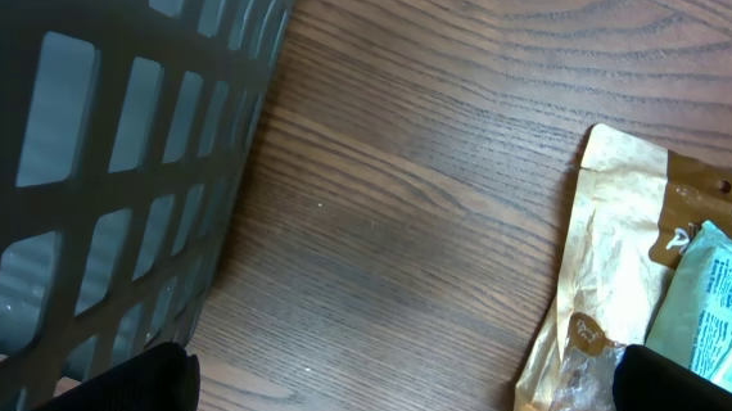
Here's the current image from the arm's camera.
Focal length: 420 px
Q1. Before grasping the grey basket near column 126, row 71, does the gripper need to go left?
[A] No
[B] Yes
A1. B

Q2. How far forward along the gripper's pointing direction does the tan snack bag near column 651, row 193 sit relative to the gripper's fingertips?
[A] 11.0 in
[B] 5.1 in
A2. B

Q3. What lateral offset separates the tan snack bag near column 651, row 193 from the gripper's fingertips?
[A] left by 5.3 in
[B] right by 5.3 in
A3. B

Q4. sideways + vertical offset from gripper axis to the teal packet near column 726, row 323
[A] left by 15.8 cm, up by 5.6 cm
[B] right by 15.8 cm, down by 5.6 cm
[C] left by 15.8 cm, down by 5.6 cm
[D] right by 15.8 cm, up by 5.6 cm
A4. B

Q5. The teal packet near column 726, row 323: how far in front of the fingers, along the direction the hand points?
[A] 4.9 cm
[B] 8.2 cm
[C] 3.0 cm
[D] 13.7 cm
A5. B

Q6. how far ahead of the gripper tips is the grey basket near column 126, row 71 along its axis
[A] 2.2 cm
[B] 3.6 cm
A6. B

